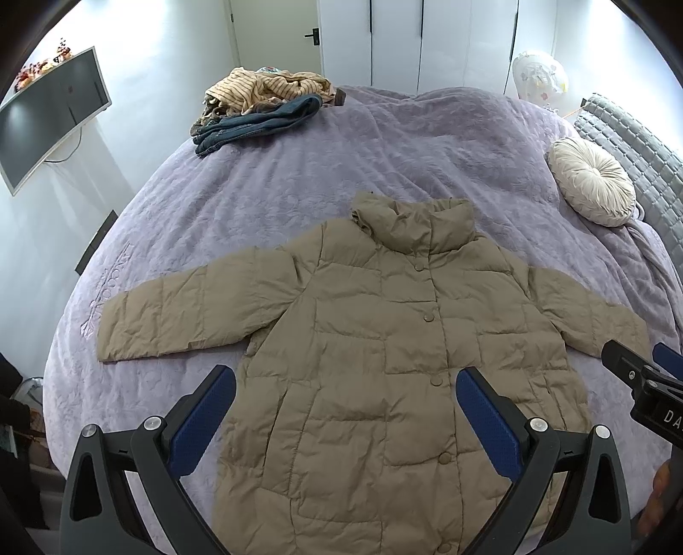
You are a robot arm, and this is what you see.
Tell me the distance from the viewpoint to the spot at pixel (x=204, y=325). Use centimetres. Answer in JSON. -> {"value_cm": 36.2}
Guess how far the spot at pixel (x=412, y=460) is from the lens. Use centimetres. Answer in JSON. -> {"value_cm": 24.9}
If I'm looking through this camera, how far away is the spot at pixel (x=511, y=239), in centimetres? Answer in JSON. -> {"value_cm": 49.4}
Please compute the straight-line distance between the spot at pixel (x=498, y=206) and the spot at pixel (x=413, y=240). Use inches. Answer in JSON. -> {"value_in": 12.7}
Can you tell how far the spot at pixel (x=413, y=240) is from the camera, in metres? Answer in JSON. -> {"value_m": 0.440}
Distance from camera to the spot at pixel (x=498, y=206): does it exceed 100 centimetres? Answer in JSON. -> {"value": false}
